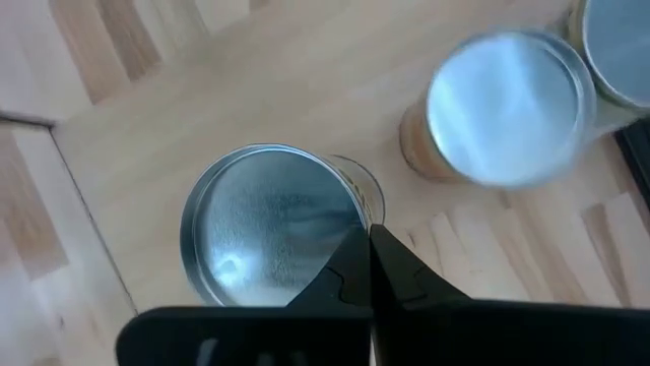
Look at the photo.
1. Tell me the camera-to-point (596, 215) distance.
0.256 meters.
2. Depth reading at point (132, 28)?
0.294 meters.
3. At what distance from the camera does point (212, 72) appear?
0.243 meters.
